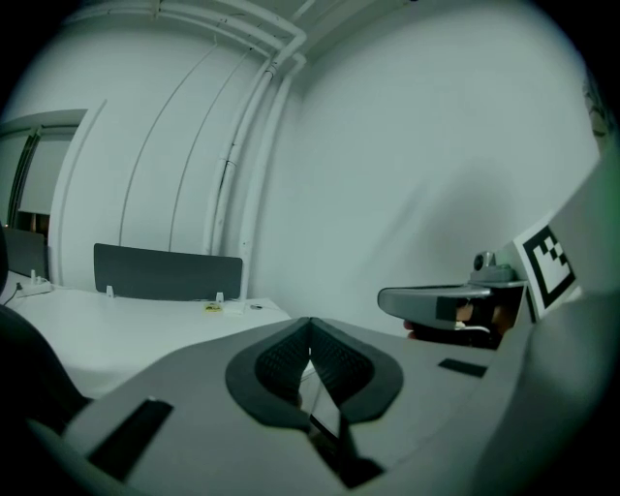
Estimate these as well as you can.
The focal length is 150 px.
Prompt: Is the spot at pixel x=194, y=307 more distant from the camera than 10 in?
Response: Yes

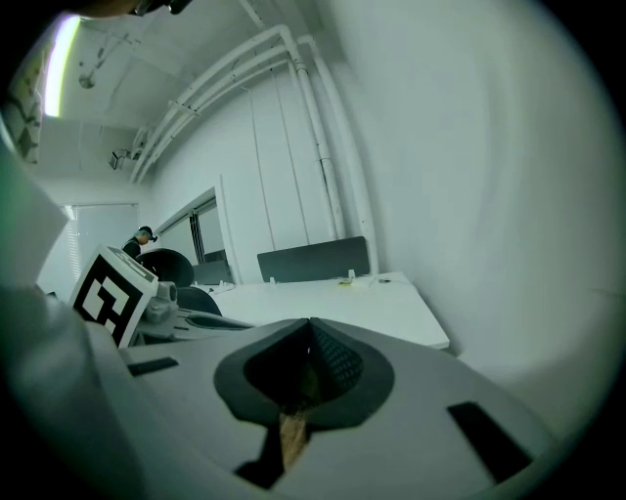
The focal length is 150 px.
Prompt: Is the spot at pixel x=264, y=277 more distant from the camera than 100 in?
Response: No

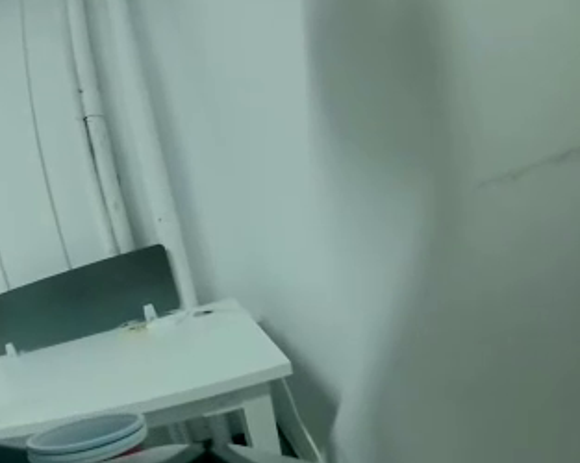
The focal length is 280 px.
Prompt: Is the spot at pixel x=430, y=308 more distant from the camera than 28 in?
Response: No

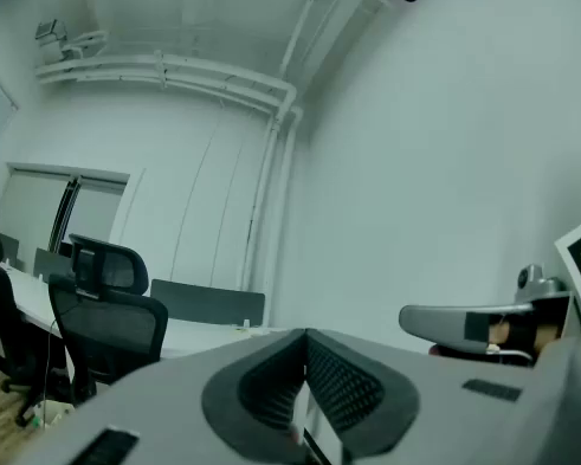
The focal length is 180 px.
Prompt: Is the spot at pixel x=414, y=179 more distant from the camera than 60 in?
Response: No

